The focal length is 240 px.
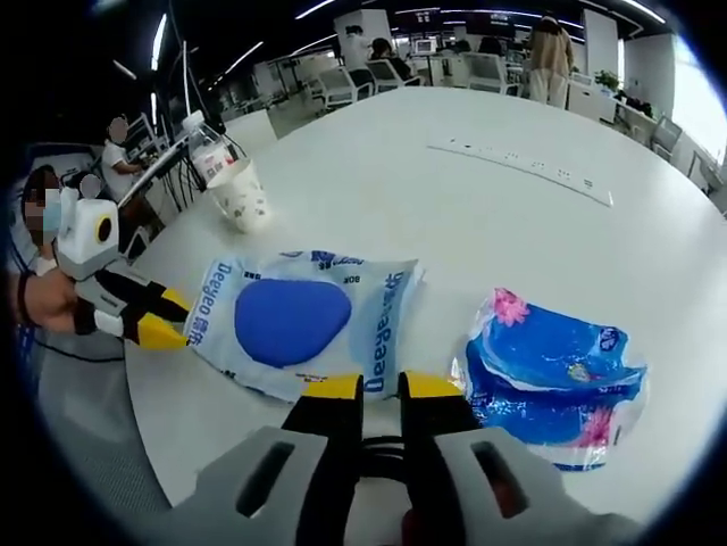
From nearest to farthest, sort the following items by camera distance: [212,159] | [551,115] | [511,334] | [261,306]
[511,334]
[261,306]
[212,159]
[551,115]

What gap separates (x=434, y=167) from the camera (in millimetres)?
288

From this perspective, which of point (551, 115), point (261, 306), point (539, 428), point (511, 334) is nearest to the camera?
point (539, 428)

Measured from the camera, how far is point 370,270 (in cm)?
18.4

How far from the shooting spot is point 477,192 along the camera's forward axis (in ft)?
0.79

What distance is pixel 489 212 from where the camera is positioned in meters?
0.22

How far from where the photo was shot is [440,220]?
222 mm

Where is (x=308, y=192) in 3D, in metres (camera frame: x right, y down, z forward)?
(-0.090, -0.099, 0.307)

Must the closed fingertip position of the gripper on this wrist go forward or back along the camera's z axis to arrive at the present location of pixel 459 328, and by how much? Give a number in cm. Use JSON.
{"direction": "forward", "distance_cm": 2.3}

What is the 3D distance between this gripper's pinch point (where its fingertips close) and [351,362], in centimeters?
2.8

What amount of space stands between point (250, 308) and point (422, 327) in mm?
139

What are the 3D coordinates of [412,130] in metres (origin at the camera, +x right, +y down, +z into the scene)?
(0.072, -0.255, 0.398)

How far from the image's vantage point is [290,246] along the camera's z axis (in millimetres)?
240

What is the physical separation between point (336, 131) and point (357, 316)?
0.47 metres

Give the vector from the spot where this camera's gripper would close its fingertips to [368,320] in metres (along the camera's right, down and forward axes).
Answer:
(-0.015, -0.020, 0.027)

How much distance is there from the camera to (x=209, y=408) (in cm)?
13.5

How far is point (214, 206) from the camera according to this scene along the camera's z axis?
37.2 cm

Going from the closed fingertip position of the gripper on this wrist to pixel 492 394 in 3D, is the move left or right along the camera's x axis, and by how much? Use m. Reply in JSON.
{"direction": "right", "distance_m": 0.054}

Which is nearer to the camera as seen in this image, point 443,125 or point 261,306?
point 261,306

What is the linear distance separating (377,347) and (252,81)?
19.034 ft

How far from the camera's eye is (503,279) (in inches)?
6.56

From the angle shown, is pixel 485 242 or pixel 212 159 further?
pixel 212 159

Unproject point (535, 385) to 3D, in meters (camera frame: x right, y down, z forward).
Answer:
(0.087, 0.065, 0.097)

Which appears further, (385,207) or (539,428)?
(385,207)

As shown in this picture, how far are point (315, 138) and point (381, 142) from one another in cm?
19.5

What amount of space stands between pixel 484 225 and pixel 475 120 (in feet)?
1.15

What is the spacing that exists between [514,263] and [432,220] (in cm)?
8.8
